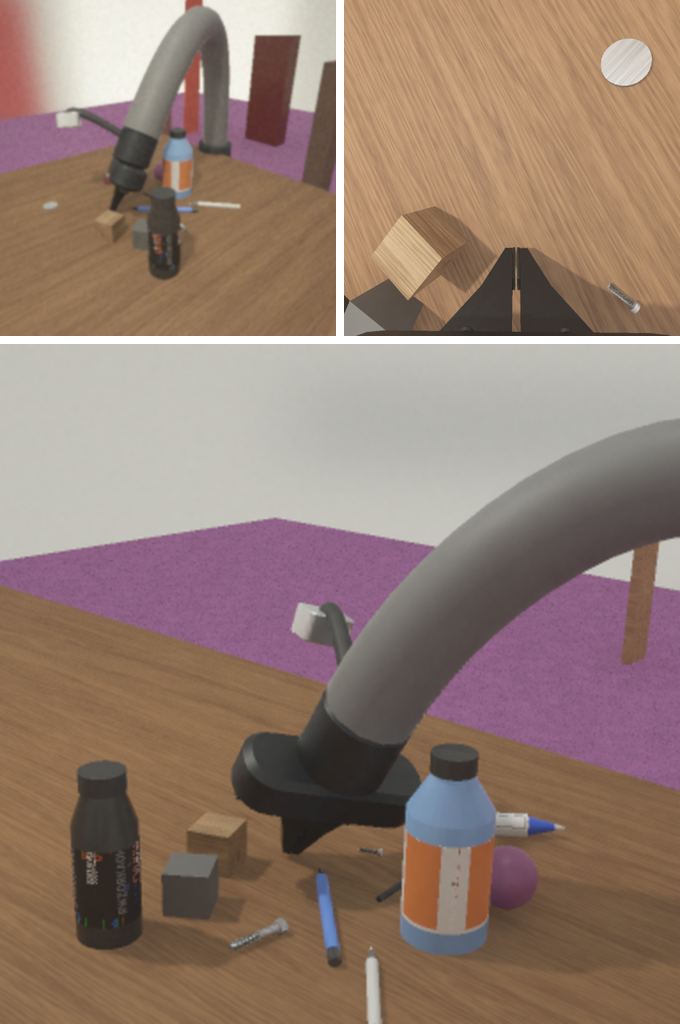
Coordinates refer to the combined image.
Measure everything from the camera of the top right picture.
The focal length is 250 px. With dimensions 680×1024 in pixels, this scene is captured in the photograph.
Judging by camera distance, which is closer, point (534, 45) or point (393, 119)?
point (534, 45)

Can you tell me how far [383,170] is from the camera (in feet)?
0.59

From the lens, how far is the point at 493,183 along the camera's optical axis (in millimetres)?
157

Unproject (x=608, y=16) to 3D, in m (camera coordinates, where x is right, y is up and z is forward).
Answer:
(0.053, 0.083, 0.138)

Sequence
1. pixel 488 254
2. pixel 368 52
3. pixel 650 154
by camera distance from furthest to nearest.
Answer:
pixel 368 52
pixel 488 254
pixel 650 154

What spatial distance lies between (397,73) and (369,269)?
142 millimetres

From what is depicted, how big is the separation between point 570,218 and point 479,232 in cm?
5.7

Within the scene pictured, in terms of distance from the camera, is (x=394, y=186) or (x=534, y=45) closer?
(x=534, y=45)

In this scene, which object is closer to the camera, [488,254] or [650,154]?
[650,154]

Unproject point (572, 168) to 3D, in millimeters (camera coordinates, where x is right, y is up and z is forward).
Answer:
(35, 0, 143)

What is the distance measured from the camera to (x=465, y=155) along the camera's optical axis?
16.2 cm

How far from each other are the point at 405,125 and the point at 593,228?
13.8 centimetres

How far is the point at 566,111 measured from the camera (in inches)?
5.68

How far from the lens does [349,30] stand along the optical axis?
0.19 metres

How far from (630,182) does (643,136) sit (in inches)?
0.98

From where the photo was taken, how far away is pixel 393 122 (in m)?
0.18

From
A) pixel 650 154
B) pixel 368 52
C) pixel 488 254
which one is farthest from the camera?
pixel 368 52

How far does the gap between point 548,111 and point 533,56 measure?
3.4cm

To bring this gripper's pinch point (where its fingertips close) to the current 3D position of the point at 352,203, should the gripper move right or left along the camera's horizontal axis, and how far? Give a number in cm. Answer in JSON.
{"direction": "left", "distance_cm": 12.1}

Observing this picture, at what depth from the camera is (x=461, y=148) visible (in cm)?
16.2

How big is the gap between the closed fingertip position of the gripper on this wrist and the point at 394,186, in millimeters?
97

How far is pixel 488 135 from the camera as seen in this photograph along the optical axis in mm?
157

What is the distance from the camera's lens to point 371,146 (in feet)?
0.60

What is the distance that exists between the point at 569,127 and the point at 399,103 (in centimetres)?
11.8

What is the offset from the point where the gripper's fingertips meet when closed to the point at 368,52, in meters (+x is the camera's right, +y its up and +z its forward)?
(-0.107, 0.134, 0.034)

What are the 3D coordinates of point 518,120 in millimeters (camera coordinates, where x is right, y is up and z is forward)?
(4, 29, 152)
